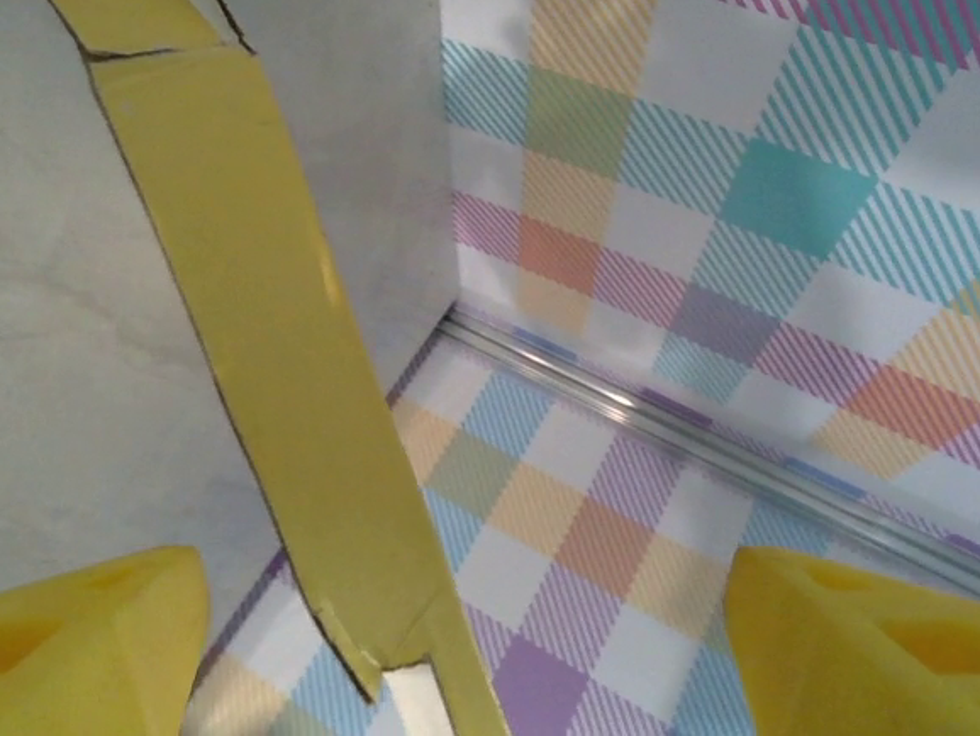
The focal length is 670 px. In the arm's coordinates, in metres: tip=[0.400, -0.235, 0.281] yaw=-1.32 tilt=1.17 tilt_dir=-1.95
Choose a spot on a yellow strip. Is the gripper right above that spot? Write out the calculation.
Yellow strip: pixel (268, 312)
Going straight down, the gripper lands at: (348, 519)
Offset right in the picture: about 0.014 m (as if seen from straight overhead; perspective puts the point's pixel left of the landing spot)
Offset up in the picture: about 0.025 m
Picture right, in the arm's axes = (cos(yaw), sin(yaw)) = (cos(-1.32), sin(-1.32)) = (0.248, -0.969)
Picture up, in the arm's axes = (-sin(yaw), cos(yaw)) = (0.969, 0.248)
Move = offset right * picture right + offset up * picture up = 0.014 * (0.248, -0.969) + 0.025 * (0.969, 0.248) = (0.028, -0.007) m
Goal = tip + move = (0.400, -0.235) + (0.028, -0.007) = (0.428, -0.242) m
Distance to move = sqrt(0.028^2 + (-0.007)^2) = 0.029 m
Lined up (within 0.02 m)? 0.029 >= 0.02, so no
